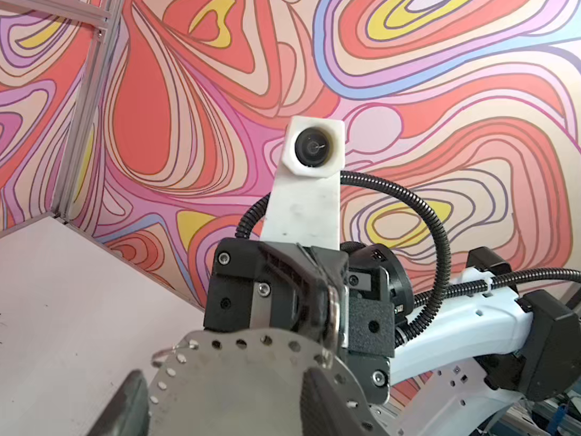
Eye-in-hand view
<question>Depth to the surface at [27, 217], please. Answer in millimeters.</question>
<answer>732 millimetres.</answer>
<question>depth of the surface at [48, 414]
Answer in millimeters.</question>
<answer>459 millimetres.</answer>
<question>Which of the two, the surface at [415, 350] or the surface at [545, 151], is further from the camera?</question>
<answer>The surface at [545, 151].</answer>
